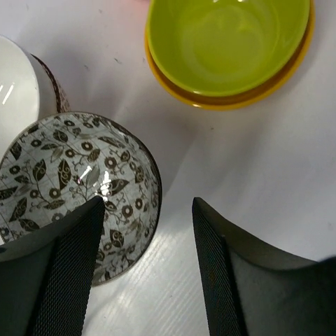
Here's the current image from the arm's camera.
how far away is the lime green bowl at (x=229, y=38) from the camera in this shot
~23.6 centimetres
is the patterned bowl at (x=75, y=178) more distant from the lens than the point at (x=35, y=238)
Yes
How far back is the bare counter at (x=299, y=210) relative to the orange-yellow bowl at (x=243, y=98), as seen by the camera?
~3.4 centimetres
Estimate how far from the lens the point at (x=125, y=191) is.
~22.2 centimetres
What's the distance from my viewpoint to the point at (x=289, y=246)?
~23.6 centimetres
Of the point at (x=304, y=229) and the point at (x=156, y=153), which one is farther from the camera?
The point at (x=156, y=153)
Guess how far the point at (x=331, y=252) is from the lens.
~22.8 centimetres
